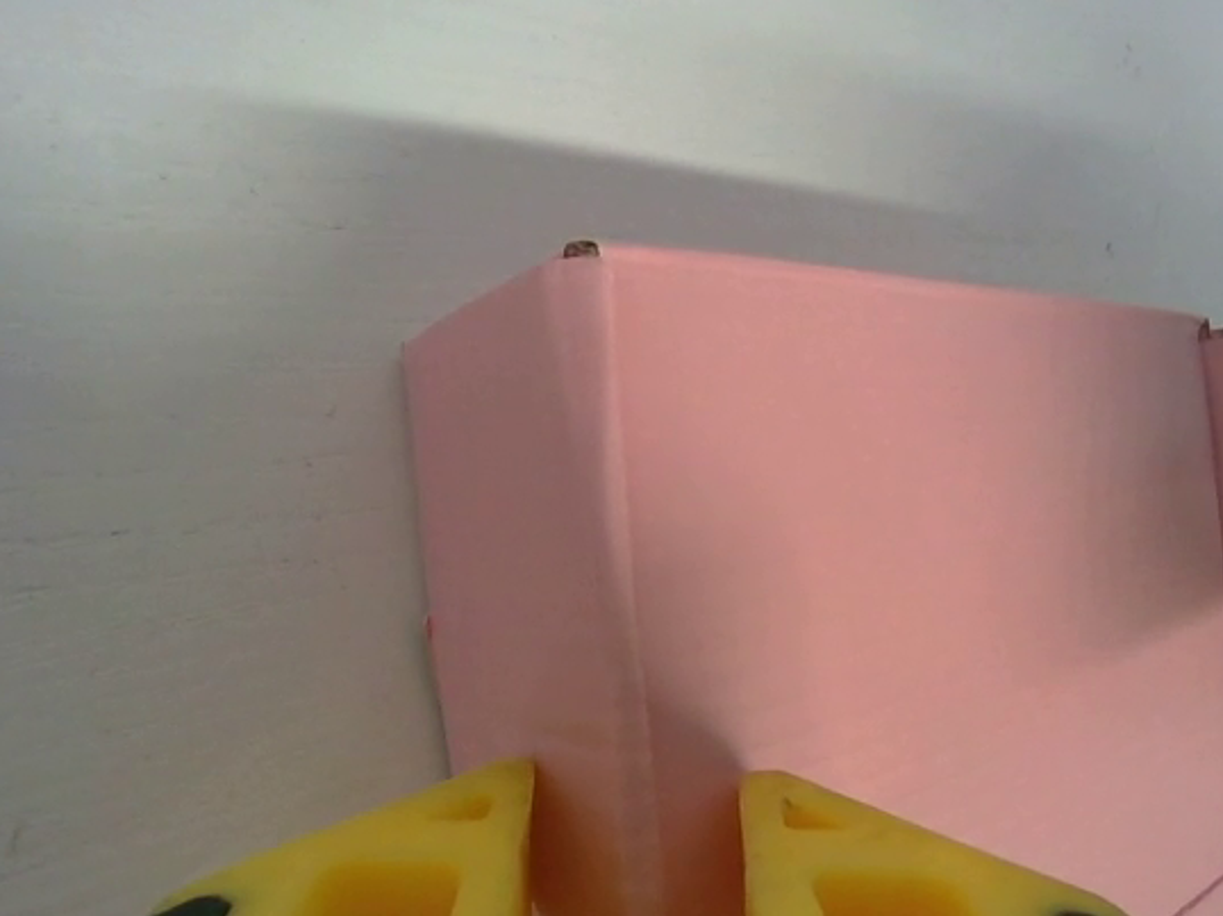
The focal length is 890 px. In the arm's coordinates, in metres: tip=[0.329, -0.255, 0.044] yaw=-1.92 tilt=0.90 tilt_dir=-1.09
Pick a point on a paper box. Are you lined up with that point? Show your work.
Paper box: pixel (912, 530)
Going straight down, the gripper lands at: (652, 814)
Error right in the picture ≈ 0.036 m
Error up in the picture ≈ 0.031 m
Picture right, in the arm's axes = (cos(yaw), sin(yaw)) = (cos(-1.92), sin(-1.92)) = (-0.342, -0.940)
Picture up, in the arm's axes = (-sin(yaw), cos(yaw)) = (0.940, -0.342)
Move = error right · picture right + error up · picture up = 0.036 · (-0.342, -0.940) + 0.031 · (0.940, -0.342) = (0.017, -0.044) m
Target = tip + move = (0.329, -0.255) + (0.017, -0.044) = (0.346, -0.299) m
Length of the move = √(0.017² + (-0.044)²) = 0.047 m
Lined up (within 0.02 m)? 0.047 ≥ 0.02, so no
